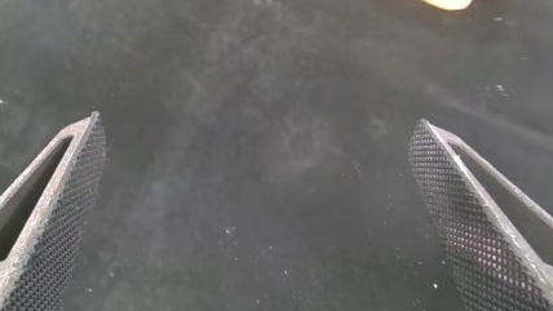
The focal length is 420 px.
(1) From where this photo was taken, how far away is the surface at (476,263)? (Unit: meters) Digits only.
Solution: 0.105
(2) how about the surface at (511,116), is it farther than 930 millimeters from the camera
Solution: no
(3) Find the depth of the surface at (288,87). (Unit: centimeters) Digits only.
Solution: 36.7
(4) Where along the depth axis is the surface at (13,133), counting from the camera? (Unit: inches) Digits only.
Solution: 11.7
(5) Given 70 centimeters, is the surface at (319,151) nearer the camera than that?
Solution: yes
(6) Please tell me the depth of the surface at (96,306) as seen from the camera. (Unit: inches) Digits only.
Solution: 10.8
